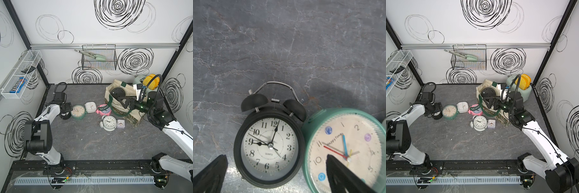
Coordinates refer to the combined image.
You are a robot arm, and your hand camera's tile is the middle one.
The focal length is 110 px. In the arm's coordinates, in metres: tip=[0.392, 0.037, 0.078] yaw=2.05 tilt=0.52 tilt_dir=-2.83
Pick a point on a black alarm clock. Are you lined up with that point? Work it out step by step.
Black alarm clock: at (270, 145)
Where the gripper would land: (273, 143)
Error right in the image ~ -0.003 m
Error up in the image ~ -0.002 m
Image right, in the arm's axes = (cos(yaw), sin(yaw)) = (cos(2.05), sin(2.05)) = (-0.461, 0.887)
Image up, in the arm's axes = (-sin(yaw), cos(yaw)) = (-0.887, -0.461)
Move = error right * image right + error up * image up = -0.003 * (-0.461, 0.887) + (-0.002) * (-0.887, -0.461) = (0.003, -0.002) m
Goal = tip + move = (0.392, 0.037) + (0.003, -0.002) = (0.395, 0.035) m
Length of the move = sqrt(0.003**2 + (-0.002)**2) = 0.004 m
Lined up (within 0.02 m)? 0.004 < 0.02, so yes
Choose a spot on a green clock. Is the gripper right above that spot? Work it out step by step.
Green clock: at (356, 142)
Where the gripper would land: (273, 143)
Error right in the image ~ 0.115 m
Error up in the image ~ -0.004 m
Image right, in the arm's axes = (cos(yaw), sin(yaw)) = (cos(2.05), sin(2.05)) = (-0.461, 0.887)
Image up, in the arm's axes = (-sin(yaw), cos(yaw)) = (-0.887, -0.461)
Move = error right * image right + error up * image up = 0.115 * (-0.461, 0.887) + (-0.004) * (-0.887, -0.461) = (-0.049, 0.104) m
Goal = tip + move = (0.392, 0.037) + (-0.049, 0.104) = (0.343, 0.141) m
Length of the move = sqrt((-0.049)**2 + 0.104**2) = 0.115 m
Lined up (within 0.02 m)? 0.115 >= 0.02, so no
